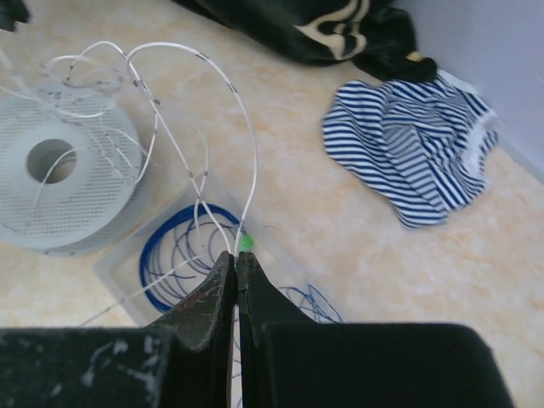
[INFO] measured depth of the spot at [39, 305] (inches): 16.2
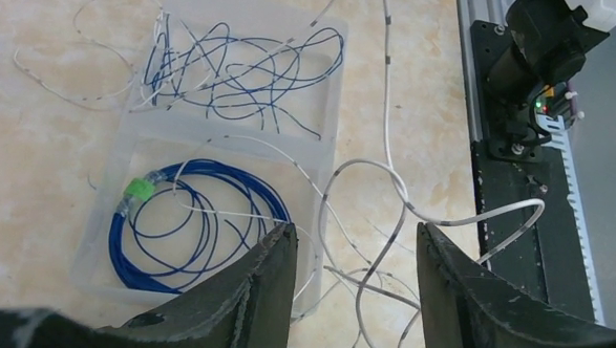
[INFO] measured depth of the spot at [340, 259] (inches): 16.3
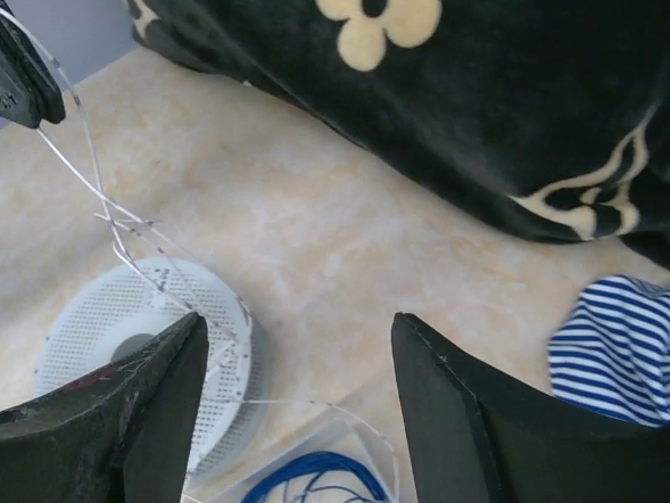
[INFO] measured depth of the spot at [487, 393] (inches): 3.4
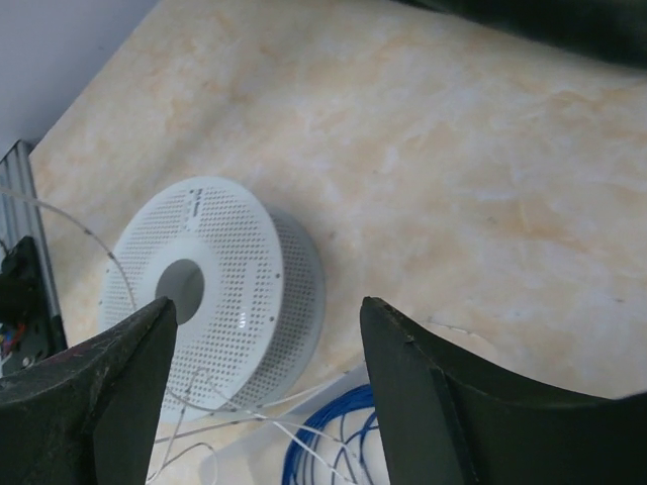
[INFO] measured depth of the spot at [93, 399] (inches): 3.1
